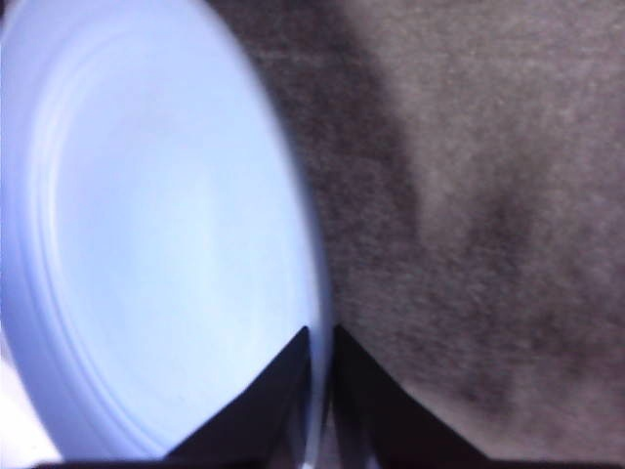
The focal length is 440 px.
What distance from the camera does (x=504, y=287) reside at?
100mm

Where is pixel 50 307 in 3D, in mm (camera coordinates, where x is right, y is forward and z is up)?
(-124, 204, -34)

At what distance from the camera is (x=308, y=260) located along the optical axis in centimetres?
12.7

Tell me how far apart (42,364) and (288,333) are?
5.69 inches

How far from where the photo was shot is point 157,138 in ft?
0.485

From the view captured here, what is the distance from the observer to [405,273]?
0.374ft

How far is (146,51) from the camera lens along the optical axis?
0.469 ft

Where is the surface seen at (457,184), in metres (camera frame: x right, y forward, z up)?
(0.032, 0.103, 0.012)

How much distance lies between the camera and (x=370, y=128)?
114mm

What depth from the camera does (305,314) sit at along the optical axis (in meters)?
0.128

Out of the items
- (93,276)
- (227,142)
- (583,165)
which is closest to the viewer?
(583,165)

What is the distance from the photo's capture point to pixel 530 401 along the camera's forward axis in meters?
0.101

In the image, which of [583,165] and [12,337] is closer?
[583,165]

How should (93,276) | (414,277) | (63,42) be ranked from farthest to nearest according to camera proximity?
1. (93,276)
2. (63,42)
3. (414,277)

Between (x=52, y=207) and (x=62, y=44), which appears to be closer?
(x=62, y=44)

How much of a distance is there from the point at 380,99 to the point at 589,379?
3.11 inches

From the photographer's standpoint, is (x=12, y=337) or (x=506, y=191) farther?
(x=12, y=337)

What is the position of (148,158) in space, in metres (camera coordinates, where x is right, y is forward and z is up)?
(-0.059, 0.152, 0.026)

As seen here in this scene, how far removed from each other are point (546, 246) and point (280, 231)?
6.9 cm

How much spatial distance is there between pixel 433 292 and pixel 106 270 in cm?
13.3

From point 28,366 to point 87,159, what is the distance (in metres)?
0.109

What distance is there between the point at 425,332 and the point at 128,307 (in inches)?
4.69

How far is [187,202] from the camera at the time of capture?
146 millimetres
